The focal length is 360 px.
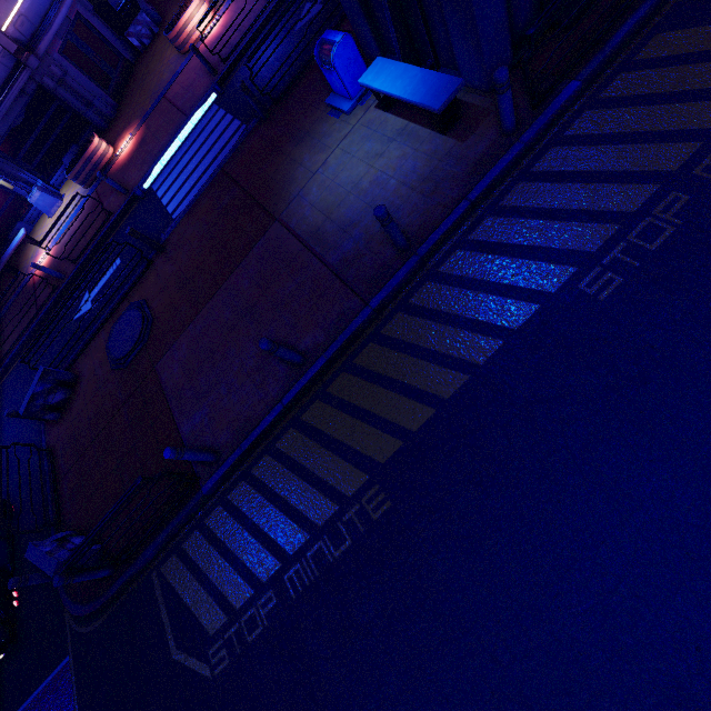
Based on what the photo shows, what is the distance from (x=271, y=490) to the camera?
21.6 ft

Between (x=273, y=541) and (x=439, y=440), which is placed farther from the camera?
(x=273, y=541)

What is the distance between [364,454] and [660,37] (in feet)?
26.6

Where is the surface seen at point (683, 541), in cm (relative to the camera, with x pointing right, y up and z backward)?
(351, -199, -380)

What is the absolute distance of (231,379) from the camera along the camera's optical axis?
25.4ft

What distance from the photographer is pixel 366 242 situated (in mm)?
7027

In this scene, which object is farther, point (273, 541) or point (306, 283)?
point (306, 283)

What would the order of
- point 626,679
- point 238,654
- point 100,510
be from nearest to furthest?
point 626,679 → point 238,654 → point 100,510

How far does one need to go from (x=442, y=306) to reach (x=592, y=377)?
2402mm

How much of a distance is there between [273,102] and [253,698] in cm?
1346

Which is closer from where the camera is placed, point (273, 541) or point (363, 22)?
point (273, 541)

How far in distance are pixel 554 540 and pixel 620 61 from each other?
7419mm

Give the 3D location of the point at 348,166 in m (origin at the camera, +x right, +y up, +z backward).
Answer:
(-0.16, 4.25, -7.97)

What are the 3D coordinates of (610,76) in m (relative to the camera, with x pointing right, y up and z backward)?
(4.15, 4.55, -5.79)

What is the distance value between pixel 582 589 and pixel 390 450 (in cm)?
286

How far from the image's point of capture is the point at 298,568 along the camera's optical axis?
5.87 meters

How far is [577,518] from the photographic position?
430cm

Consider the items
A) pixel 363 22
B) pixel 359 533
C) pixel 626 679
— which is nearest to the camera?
pixel 626 679

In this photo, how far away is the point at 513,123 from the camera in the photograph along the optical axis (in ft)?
19.7

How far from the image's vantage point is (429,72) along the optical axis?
6520 mm

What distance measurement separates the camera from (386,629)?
4.96 meters

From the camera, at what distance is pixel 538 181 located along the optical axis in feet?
19.2

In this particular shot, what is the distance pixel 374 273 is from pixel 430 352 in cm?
191
